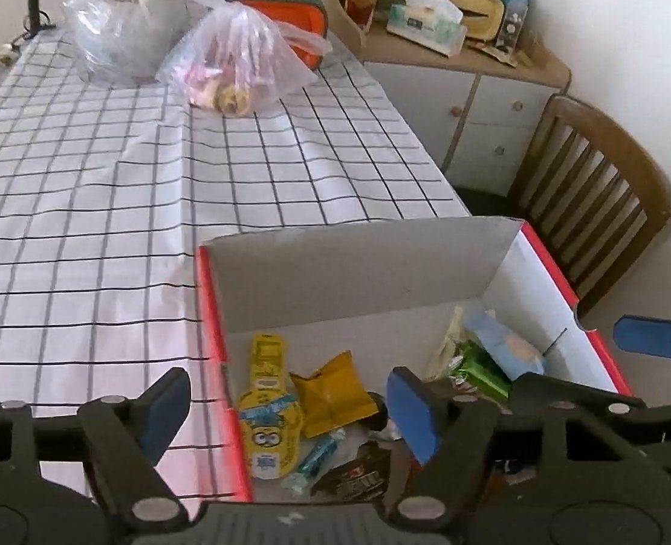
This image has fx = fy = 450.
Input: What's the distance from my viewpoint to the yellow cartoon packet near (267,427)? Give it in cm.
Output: 31.2cm.
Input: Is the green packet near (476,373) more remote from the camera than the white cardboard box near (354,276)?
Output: No.
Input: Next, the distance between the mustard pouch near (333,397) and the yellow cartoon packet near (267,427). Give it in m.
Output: 0.053m.
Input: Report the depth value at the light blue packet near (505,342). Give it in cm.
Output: 33.5cm.
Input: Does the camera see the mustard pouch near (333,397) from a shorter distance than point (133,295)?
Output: Yes.
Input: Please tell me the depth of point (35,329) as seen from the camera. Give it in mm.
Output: 329mm.
